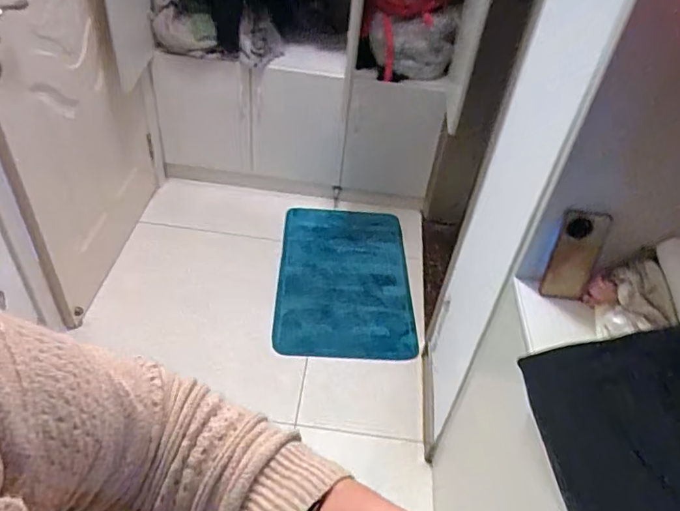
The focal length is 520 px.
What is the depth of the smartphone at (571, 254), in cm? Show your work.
Edge pixels: (590, 211), (560, 298)
Real size across the line of sight: about 15.7 cm
Size in the image = sqrt((590 - 560)^2 + (298 - 211)^2) = 92 px
Depth = focal length * real size / size in the image = 520 * 15.7 / 92 = 88.7 cm
